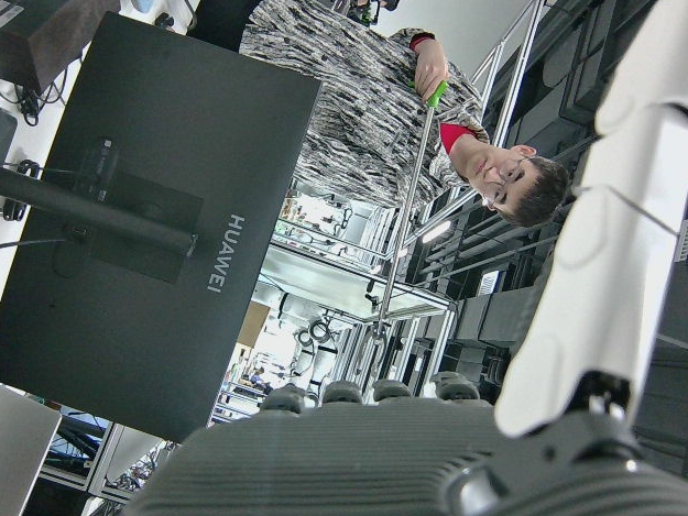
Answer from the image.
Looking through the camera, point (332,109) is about 1.40 m away.
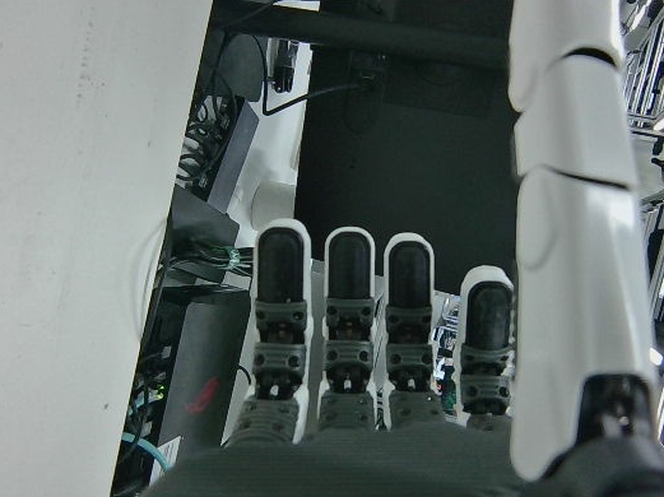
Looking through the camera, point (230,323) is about 0.77 m away.
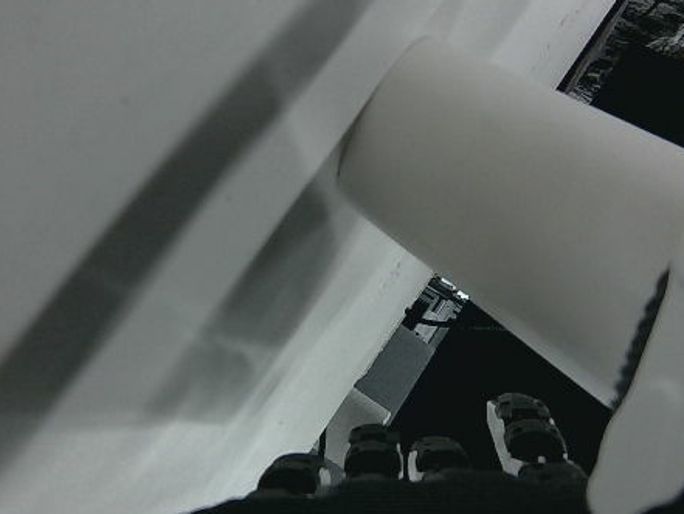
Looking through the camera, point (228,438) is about 0.25 m away.
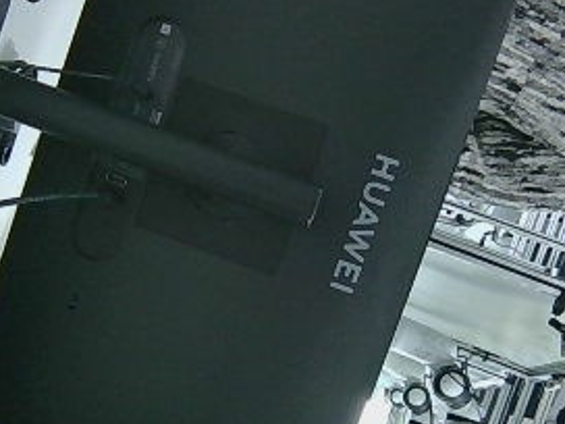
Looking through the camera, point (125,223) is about 0.75 m away.
